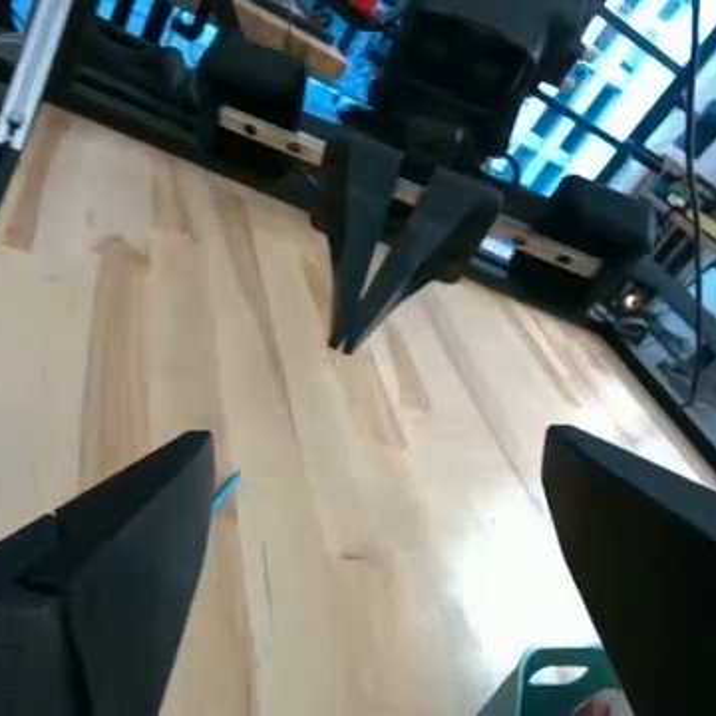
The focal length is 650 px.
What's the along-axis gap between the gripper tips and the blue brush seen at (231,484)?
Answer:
I'd say 18.4 centimeters.
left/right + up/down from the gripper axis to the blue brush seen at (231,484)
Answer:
Shift 6.2 centimeters to the left and 11.9 centimeters down.
